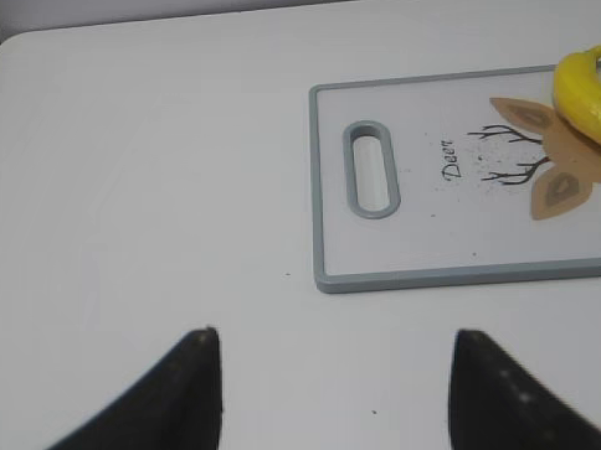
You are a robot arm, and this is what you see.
In the pointing direction, the distance still to close between the jaws and the board located at [333, 278] is 282 millimetres.
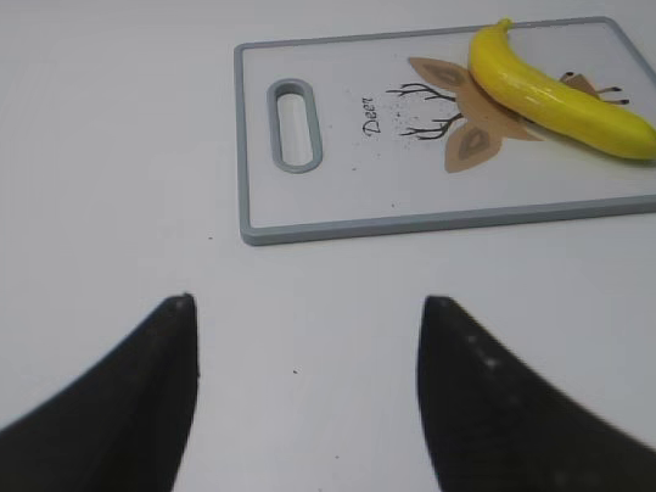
In the pointing direction, the distance still to close between the jaws and the board located at [257, 233] is 283 millimetres.
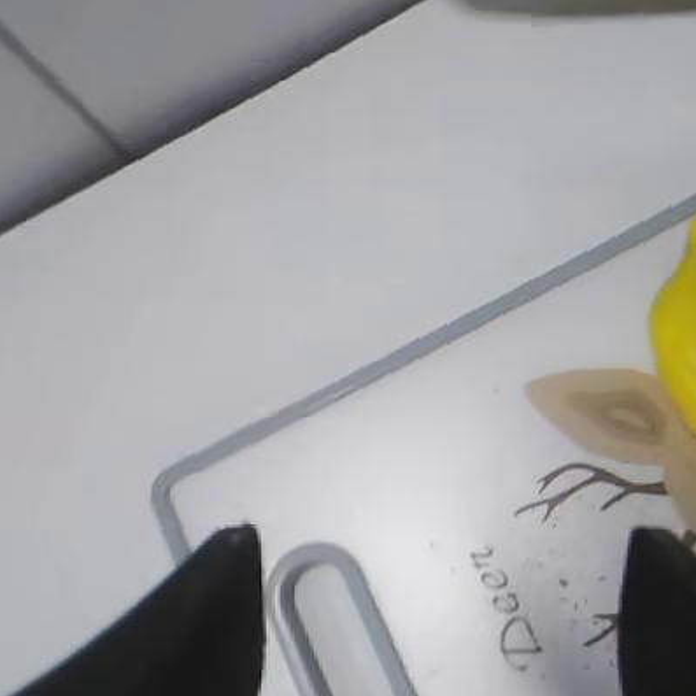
In the pointing direction, the distance still to close between the jaws and the board located at [437, 493] is 203 millimetres.
